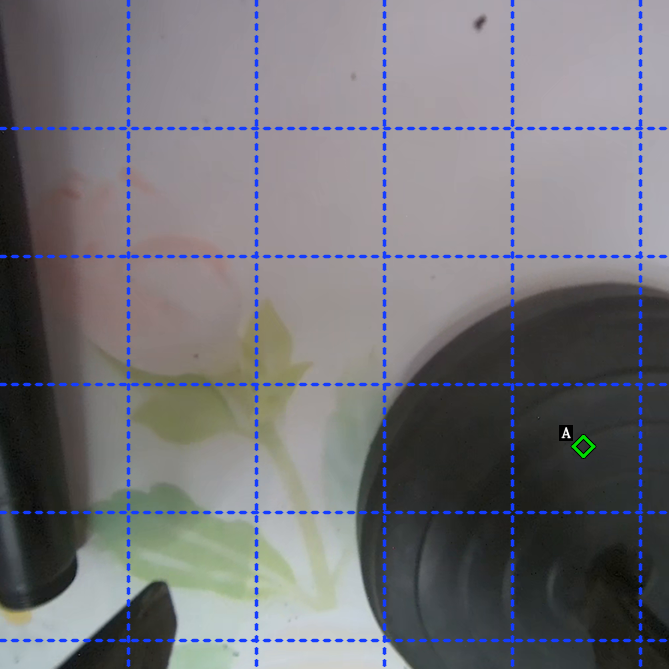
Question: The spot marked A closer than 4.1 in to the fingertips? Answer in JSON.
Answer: {"answer": true}

